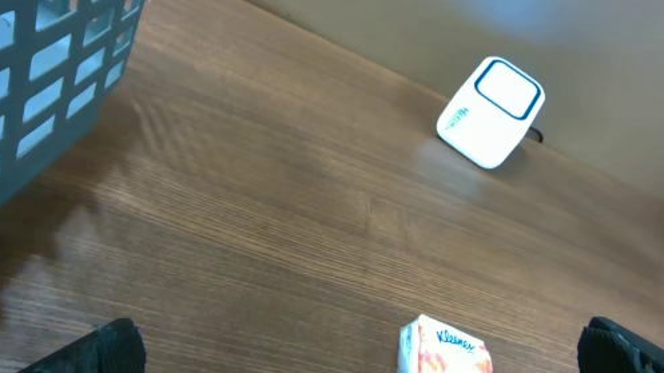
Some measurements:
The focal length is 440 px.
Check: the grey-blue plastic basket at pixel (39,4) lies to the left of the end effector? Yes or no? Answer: yes
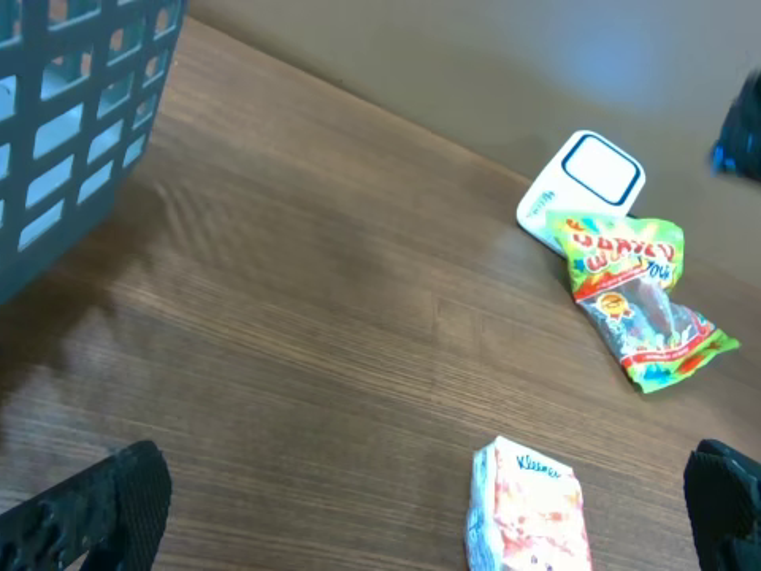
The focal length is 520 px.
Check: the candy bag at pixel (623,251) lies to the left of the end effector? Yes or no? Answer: no
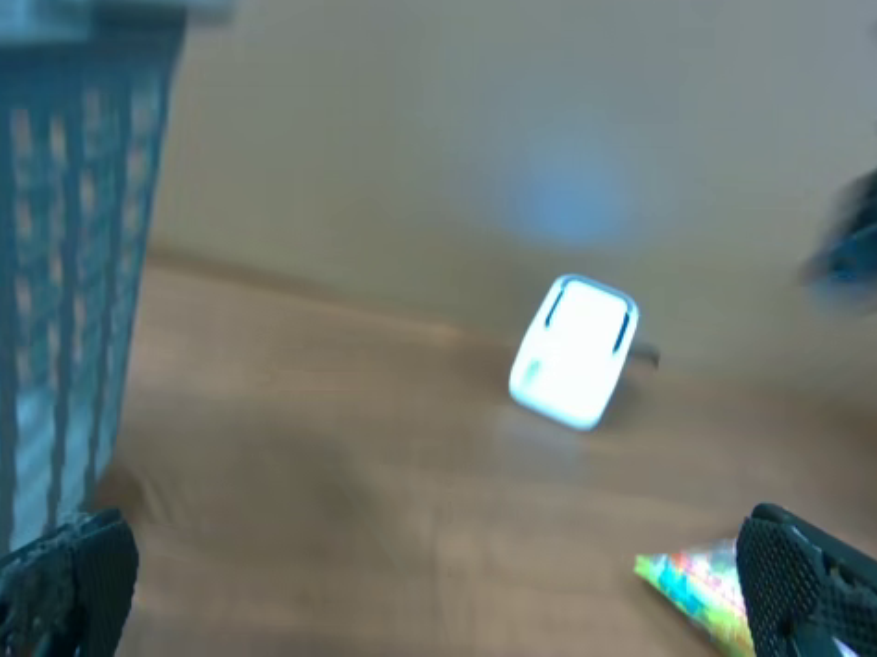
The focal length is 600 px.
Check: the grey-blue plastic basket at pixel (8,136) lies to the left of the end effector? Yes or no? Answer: yes
